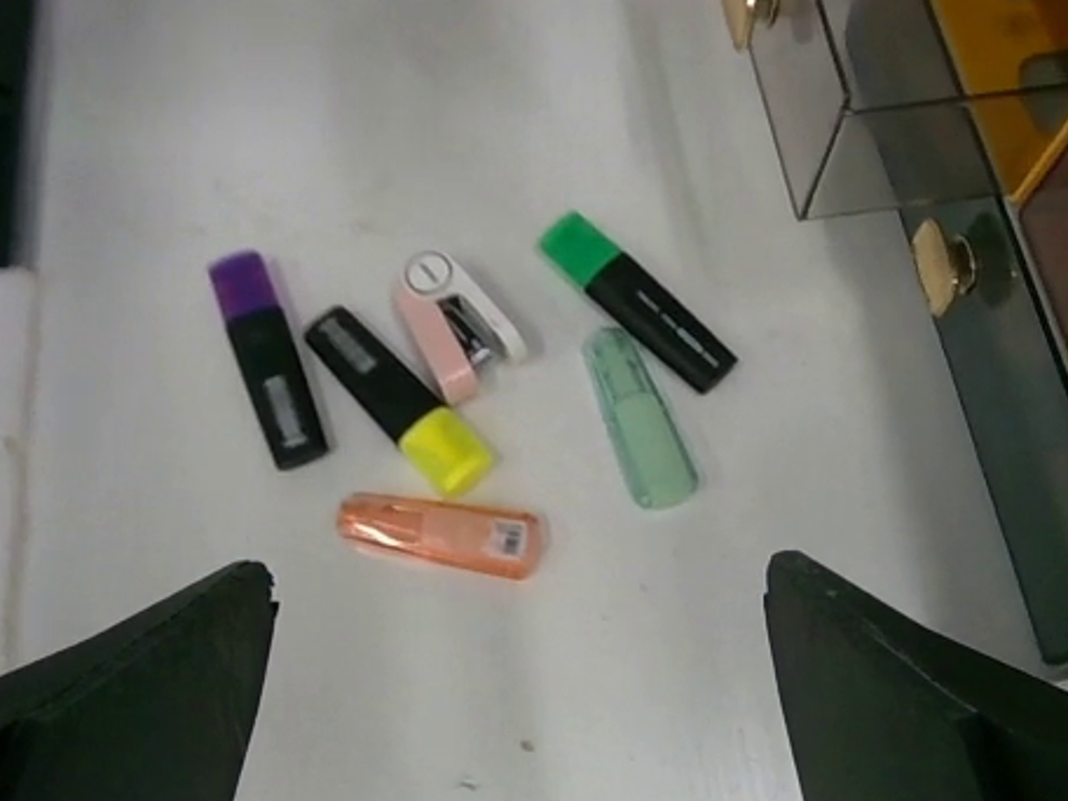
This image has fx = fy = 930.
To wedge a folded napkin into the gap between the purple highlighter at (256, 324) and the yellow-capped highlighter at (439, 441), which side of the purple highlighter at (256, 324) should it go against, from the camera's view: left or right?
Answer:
right
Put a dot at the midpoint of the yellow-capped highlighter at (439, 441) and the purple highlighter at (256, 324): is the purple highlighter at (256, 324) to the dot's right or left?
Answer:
left
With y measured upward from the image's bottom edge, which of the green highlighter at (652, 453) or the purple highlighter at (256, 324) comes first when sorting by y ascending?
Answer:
the green highlighter
